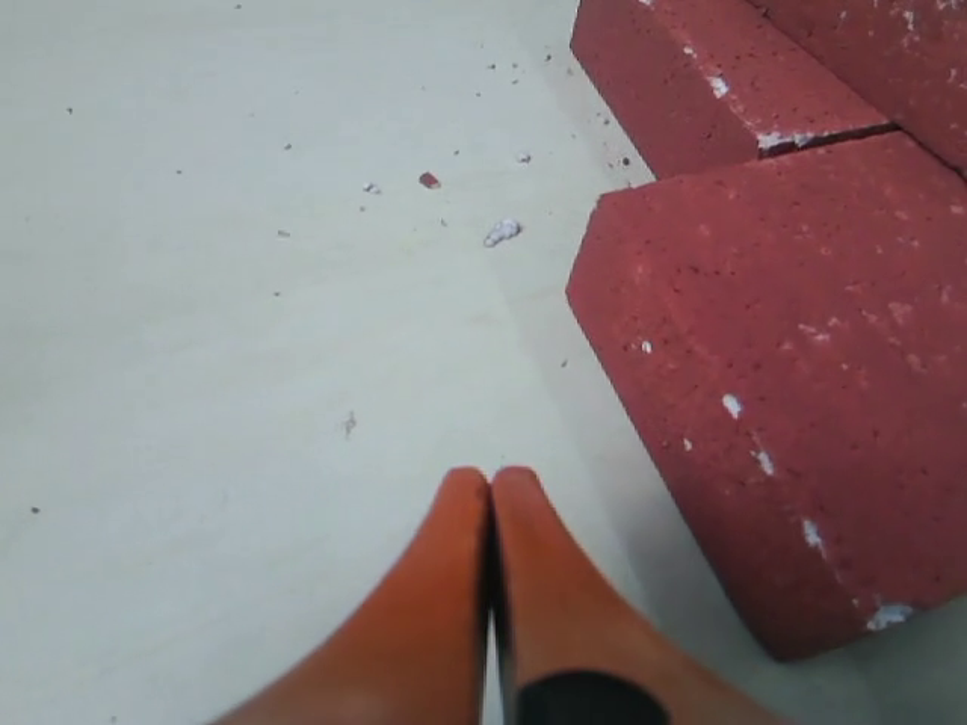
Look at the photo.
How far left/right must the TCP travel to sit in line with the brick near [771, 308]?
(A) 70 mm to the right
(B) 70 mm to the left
(A)
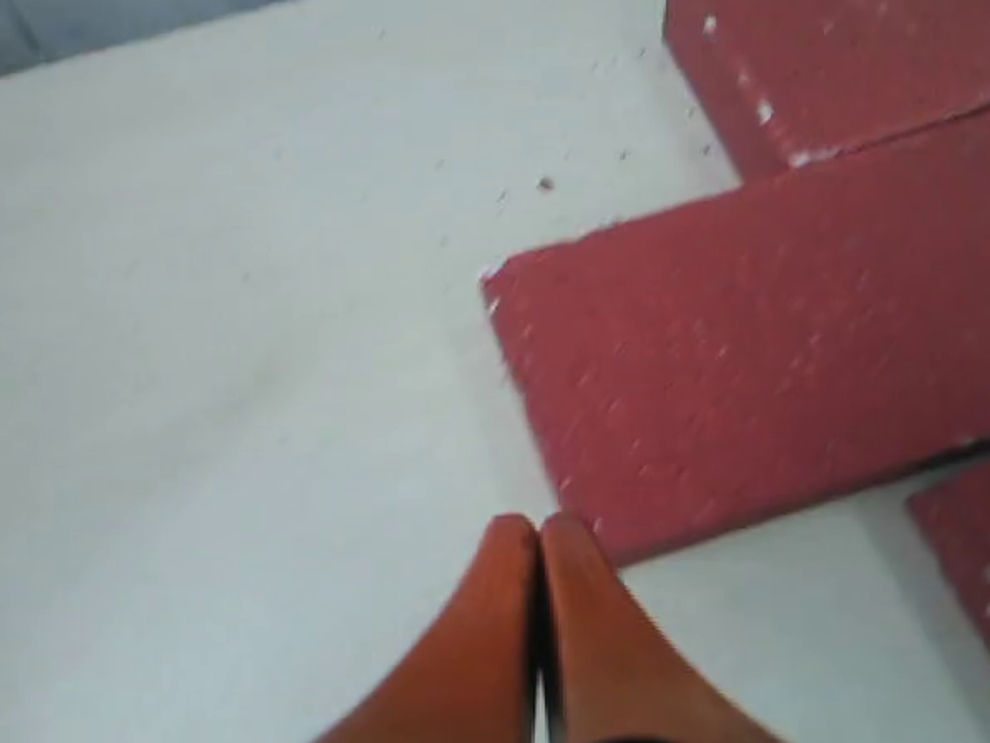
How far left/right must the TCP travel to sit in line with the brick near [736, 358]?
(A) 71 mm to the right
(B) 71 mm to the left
(A)
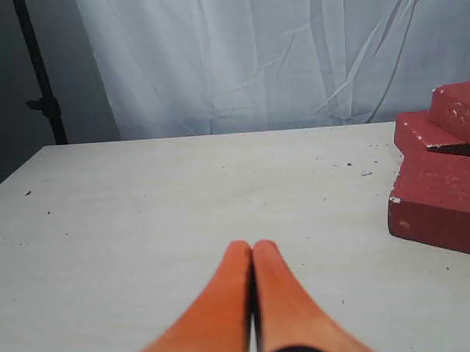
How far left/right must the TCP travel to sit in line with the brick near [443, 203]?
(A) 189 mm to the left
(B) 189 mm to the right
(B)
